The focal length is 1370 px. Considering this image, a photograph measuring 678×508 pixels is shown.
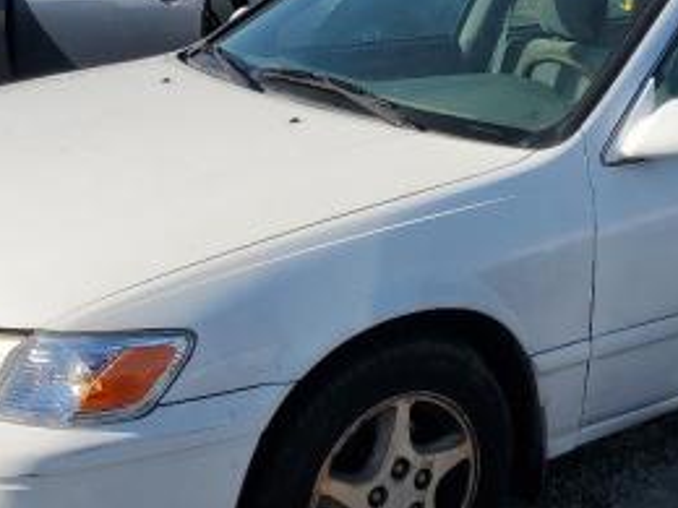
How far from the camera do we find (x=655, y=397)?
3.44 m

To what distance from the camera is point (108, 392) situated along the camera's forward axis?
2520 millimetres

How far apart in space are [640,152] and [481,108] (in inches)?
17.0

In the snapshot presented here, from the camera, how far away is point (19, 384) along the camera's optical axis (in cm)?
252

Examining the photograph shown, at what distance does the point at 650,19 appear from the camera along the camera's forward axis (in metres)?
3.41

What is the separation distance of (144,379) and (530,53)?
5.02 feet

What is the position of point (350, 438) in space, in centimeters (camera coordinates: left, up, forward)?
(-3, -39, 287)

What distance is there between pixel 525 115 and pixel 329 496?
1057 millimetres

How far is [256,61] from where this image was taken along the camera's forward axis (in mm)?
3910

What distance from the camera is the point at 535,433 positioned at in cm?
319

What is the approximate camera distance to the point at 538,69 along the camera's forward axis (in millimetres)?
3481

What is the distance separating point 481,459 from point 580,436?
0.37 metres

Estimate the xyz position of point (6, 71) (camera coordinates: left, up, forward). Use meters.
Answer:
(1.61, 0.89, 6.86)

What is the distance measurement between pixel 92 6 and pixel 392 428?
14.4 feet

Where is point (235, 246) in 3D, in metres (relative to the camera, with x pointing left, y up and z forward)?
(0.20, 0.02, 2.70)

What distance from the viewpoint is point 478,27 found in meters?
3.77

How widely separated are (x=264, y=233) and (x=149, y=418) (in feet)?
1.47

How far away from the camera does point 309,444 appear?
2.72 m
